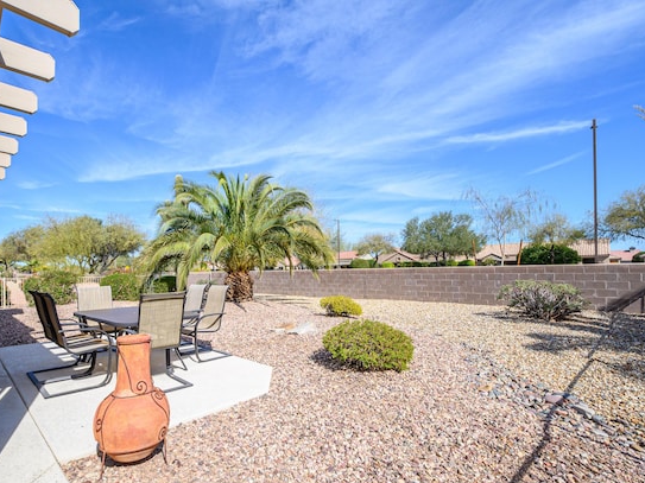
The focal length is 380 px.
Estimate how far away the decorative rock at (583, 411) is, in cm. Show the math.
Edges: (573, 404), (594, 417)
True size ≈ 23.9 cm
Apparent size = √((594 - 573)² + (417 - 404)²) = 25 px
Distance = focal length · true size / apparent size = 380 · 23.9 / 25 = 363.3 cm
